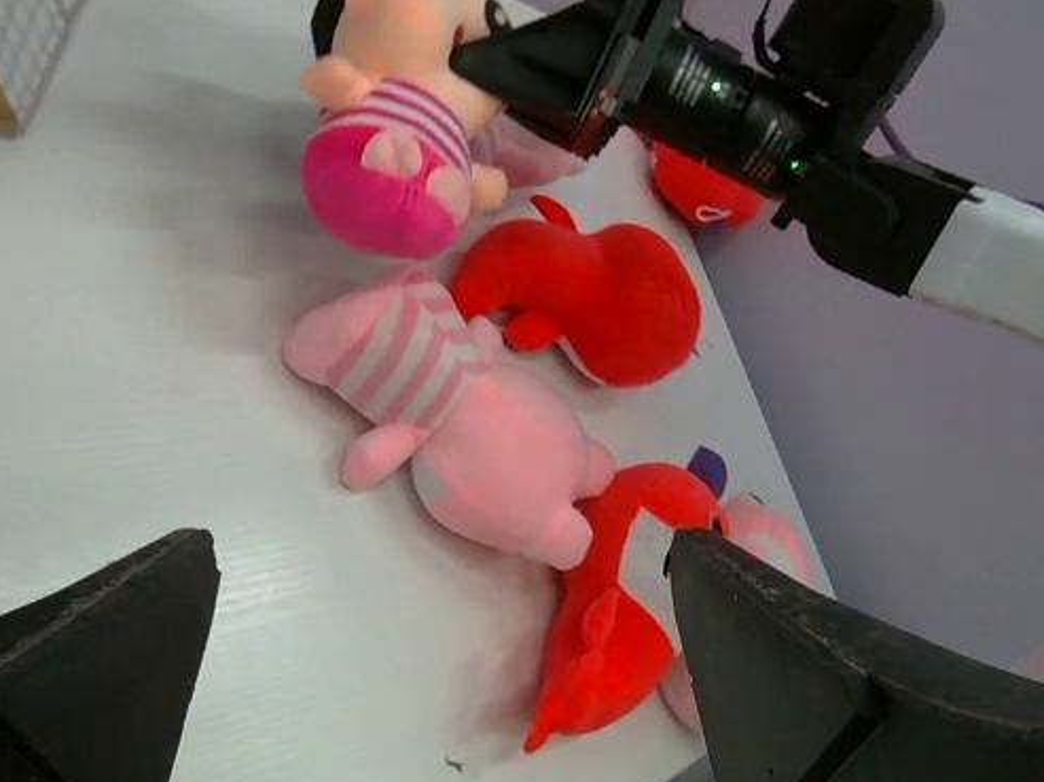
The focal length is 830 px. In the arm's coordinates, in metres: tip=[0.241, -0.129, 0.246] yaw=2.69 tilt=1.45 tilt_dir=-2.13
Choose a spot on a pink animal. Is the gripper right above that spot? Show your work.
Pink animal: pixel (502, 458)
Where the gripper would land: (38, 737)
Gap right in the picture ≈ 0.179 m
Gap up in the picture ≈ 0.154 m
Picture right, in the arm's axes = (cos(yaw), sin(yaw)) = (cos(2.69), sin(2.69)) = (-0.900, 0.436)
Picture up, in the arm's axes = (-sin(yaw), cos(yaw)) = (-0.436, -0.900)
Move = gap right × picture right + gap up × picture up = 0.179 × (-0.900, 0.436) + 0.154 × (-0.436, -0.900) = (-0.228, -0.061) m
Goal = tip + move = (0.241, -0.129) + (-0.228, -0.061) = (0.013, -0.190) m
Distance to move = √((-0.228)² + (-0.061)²) = 0.236 m
Lined up (within 0.02 m)? 0.236 ≥ 0.02, so no
